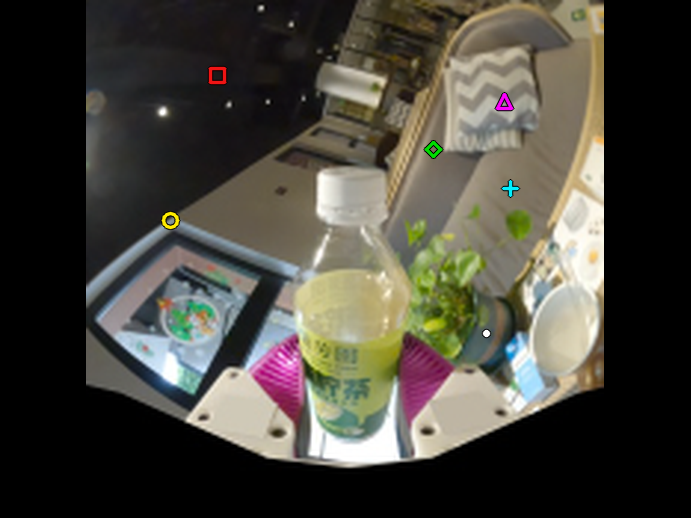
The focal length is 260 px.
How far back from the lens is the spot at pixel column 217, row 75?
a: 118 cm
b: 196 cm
b
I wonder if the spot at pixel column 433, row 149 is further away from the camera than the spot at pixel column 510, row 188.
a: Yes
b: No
a
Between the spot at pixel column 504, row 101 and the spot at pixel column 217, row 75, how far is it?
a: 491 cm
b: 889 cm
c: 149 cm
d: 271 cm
d
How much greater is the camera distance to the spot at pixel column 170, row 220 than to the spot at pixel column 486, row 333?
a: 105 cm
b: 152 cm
b
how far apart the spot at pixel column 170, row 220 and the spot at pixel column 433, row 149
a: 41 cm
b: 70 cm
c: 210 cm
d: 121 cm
c
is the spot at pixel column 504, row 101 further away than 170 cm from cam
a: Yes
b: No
b
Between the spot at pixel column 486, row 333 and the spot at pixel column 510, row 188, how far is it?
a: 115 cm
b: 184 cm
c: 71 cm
c
